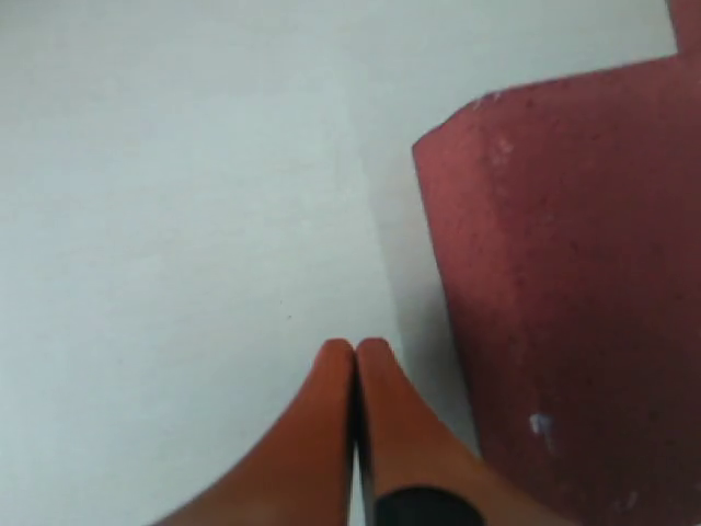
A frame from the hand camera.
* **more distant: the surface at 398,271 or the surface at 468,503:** the surface at 398,271
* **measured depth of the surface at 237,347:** 0.165 metres
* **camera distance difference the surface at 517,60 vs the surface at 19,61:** 0.036 metres
